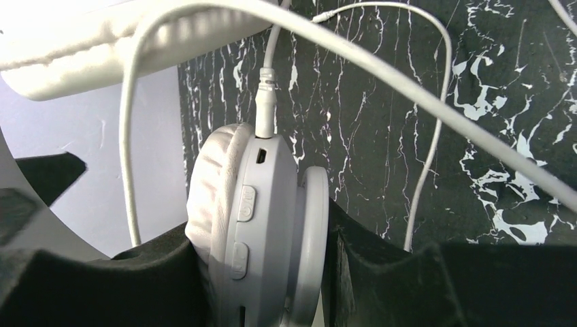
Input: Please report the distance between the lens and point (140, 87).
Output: 627 millimetres
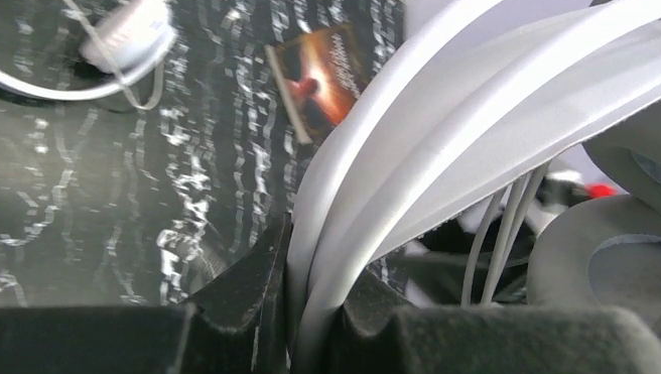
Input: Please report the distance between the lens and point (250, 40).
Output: 566 millimetres
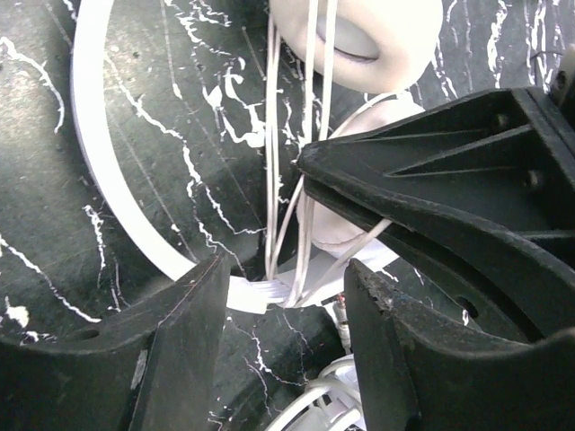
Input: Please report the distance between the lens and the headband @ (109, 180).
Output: 154 millimetres
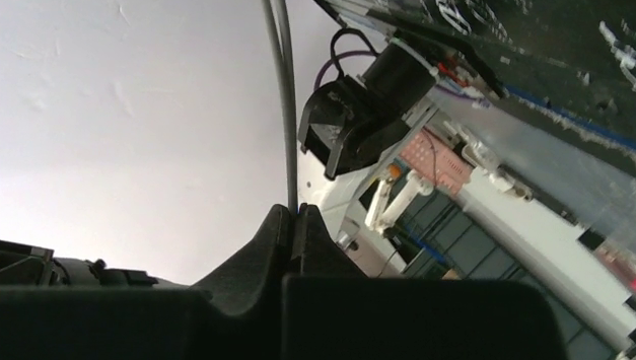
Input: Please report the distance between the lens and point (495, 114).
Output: 471 millimetres
